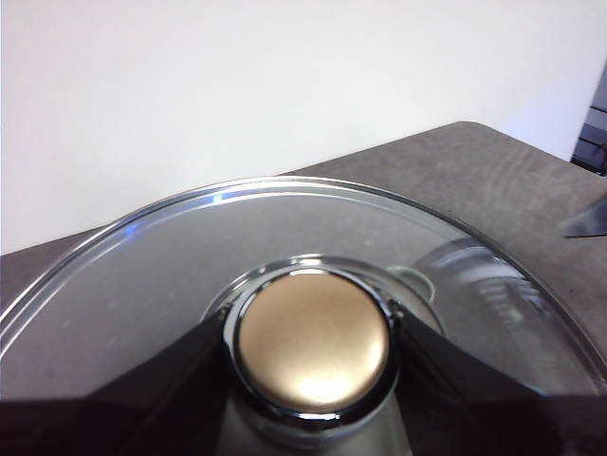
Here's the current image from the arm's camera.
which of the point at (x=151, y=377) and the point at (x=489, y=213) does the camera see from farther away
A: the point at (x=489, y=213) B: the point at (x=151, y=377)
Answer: A
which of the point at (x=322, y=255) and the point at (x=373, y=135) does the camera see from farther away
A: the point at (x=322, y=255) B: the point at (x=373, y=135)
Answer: B
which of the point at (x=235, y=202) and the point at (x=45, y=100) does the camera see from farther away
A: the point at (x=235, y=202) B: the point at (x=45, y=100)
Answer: B
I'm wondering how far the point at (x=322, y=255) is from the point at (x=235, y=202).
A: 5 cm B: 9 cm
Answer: A
